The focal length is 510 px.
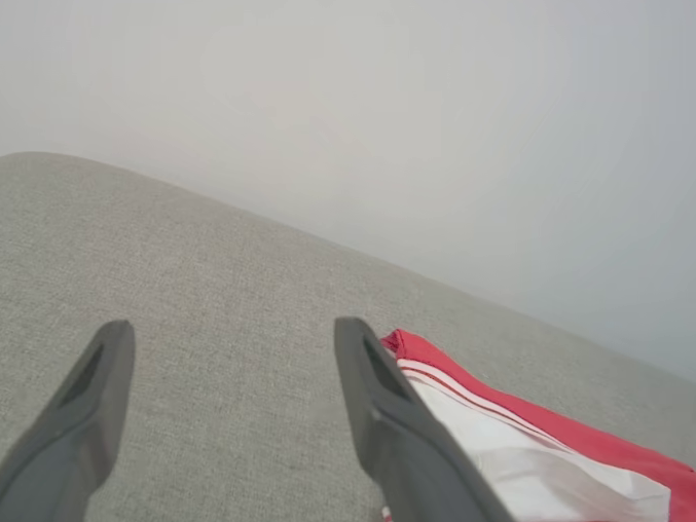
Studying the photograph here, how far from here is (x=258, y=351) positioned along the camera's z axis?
295 millimetres

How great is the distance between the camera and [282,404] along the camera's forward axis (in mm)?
273

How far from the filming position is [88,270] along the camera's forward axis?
300 millimetres

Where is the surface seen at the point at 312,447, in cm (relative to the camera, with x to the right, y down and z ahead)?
(-1.9, 9.5, 25.9)

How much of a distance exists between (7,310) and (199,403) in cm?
12.4

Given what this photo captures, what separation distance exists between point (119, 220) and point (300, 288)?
0.147 m

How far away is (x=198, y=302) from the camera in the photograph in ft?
1.021

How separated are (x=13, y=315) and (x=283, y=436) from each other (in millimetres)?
164

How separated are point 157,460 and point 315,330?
0.444 feet

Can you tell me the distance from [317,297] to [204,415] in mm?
133

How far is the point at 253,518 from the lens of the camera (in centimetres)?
22.1

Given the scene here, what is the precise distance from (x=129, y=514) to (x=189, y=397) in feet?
0.214

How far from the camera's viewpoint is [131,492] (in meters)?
0.207

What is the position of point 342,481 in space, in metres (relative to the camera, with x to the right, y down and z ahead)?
(-0.003, 0.108, 0.252)

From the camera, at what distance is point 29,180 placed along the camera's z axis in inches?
14.53

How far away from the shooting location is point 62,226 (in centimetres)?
33.0

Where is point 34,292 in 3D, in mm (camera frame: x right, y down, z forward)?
(-186, 19, 271)

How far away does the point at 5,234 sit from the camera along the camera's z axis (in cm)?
30.4
